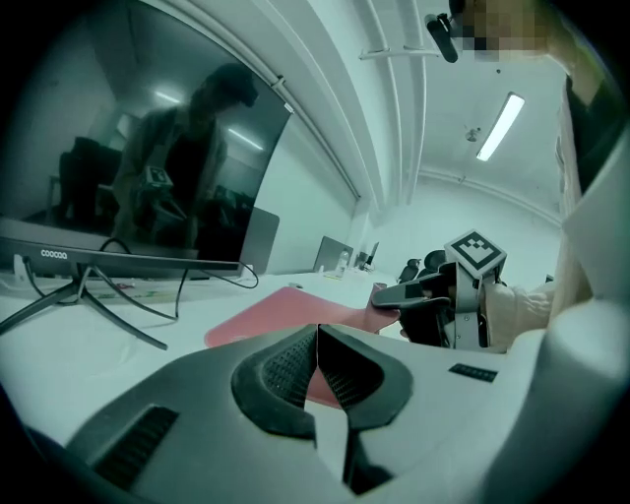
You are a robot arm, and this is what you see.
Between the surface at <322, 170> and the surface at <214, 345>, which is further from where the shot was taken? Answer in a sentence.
Between the surface at <214, 345> and the surface at <322, 170>, the one lying at greater depth is the surface at <322, 170>.

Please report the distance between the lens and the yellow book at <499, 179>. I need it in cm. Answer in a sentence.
I don't see any yellow book in this image.

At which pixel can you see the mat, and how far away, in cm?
<281, 310>, 37.1 cm

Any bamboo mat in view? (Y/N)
N

